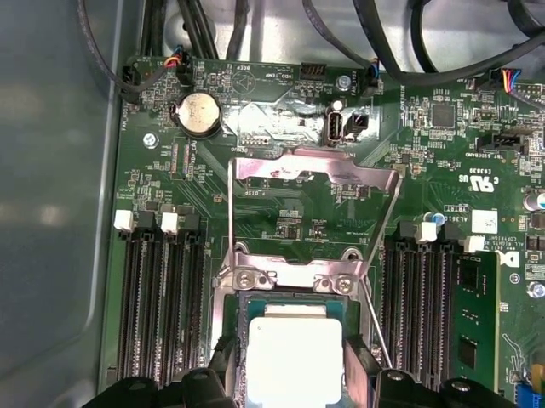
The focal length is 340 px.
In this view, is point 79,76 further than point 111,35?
No

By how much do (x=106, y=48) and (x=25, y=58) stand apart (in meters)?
0.056

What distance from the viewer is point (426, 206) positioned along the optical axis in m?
0.168

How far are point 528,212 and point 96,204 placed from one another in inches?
8.33

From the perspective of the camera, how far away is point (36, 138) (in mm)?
113

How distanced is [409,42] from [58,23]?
0.555ft

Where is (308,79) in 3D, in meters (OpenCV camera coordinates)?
(0.019, -0.066, 0.171)

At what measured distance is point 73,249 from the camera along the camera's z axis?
0.455 ft

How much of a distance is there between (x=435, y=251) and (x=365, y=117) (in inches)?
2.82

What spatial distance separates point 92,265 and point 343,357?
0.120 metres

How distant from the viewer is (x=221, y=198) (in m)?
0.166

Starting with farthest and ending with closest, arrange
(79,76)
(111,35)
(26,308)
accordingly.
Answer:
(111,35)
(79,76)
(26,308)

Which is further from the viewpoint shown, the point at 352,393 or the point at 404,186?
the point at 404,186

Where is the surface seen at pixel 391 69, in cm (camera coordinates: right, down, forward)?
(5.3, -6.1, 14.8)

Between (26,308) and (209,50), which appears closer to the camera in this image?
(26,308)

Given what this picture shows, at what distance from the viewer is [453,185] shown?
0.169 m

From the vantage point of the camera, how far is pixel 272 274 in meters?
0.158

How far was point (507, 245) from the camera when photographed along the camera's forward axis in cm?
16.8

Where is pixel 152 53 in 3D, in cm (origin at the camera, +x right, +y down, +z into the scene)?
(-6.6, -8.6, 18.6)

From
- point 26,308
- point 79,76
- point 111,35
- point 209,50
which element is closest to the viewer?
point 26,308

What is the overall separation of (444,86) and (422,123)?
0.91 inches

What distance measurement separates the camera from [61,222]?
5.08 inches

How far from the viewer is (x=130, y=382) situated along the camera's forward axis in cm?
9.5
